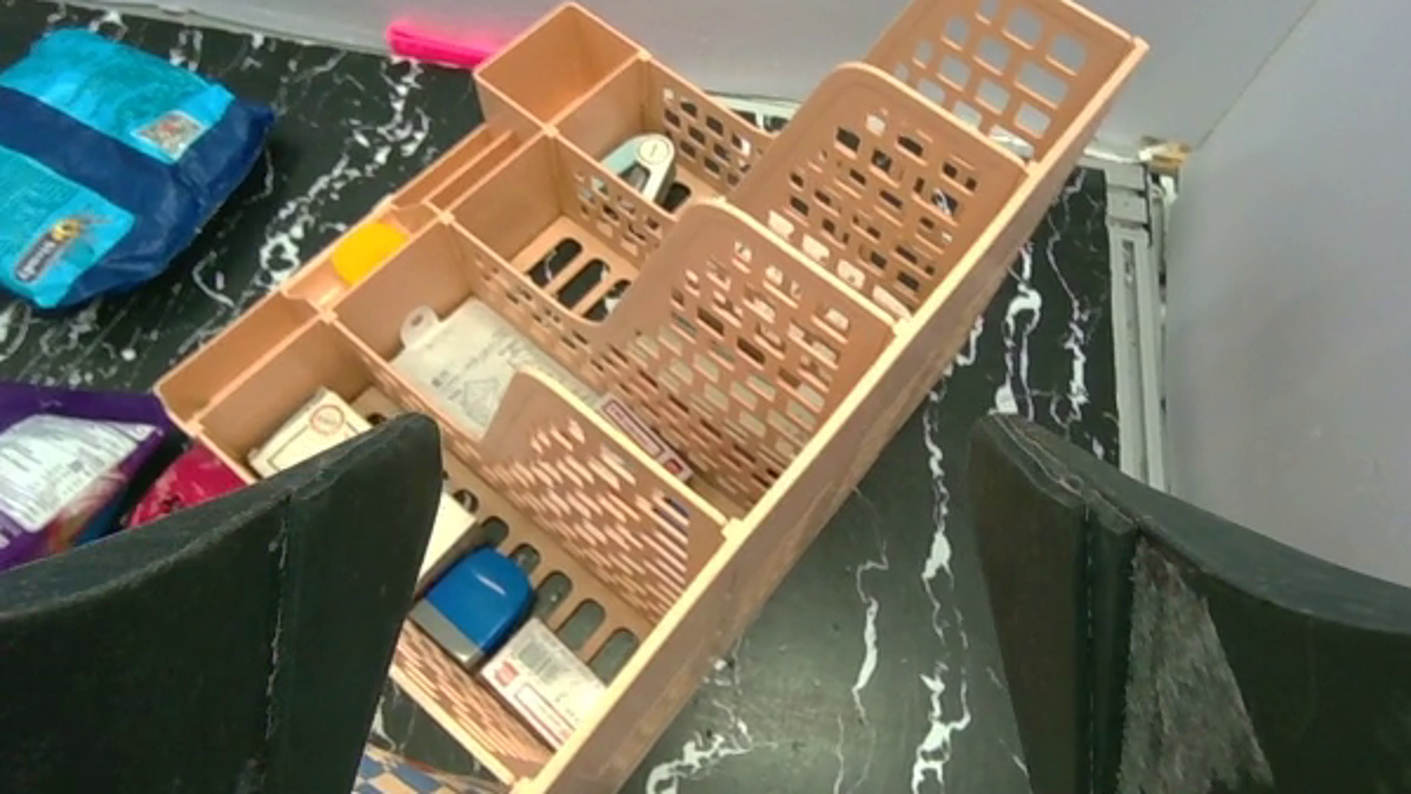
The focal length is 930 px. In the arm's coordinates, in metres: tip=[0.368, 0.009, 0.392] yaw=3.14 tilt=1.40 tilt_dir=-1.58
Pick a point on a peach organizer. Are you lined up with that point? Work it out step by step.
Peach organizer: at (771, 312)
Going straight down, the gripper lands at: (693, 593)
Error right in the picture ≈ 0.026 m
Error up in the picture ≈ 0.108 m
Picture right, in the arm's axes = (cos(yaw), sin(yaw)) = (cos(3.14), sin(3.14)) = (-1.000, 0.002)
Picture up, in the arm's axes = (-sin(yaw), cos(yaw)) = (-0.002, -1.000)
Move = error right · picture right + error up · picture up = 0.026 · (-1.000, 0.002) + 0.108 · (-0.002, -1.000) = (-0.026, -0.108) m
New position = tip + move = (0.368, 0.009) + (-0.026, -0.108) = (0.342, -0.099) m
Length of the move = √((-0.026)² + (-0.108)²) = 0.111 m
Lined up (within 0.02 m)? 0.111 ≥ 0.02, so no
